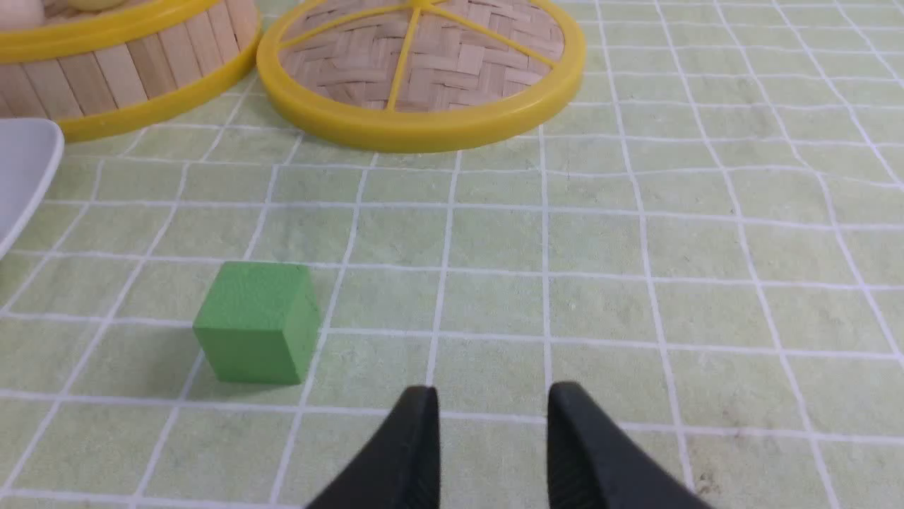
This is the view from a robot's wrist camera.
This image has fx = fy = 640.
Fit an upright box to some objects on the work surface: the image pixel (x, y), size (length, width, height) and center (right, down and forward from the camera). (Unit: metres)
1. green cube: [256, 322], [0.036, 0.034, 0.035], [-0.075, 0.029, 0.259] m

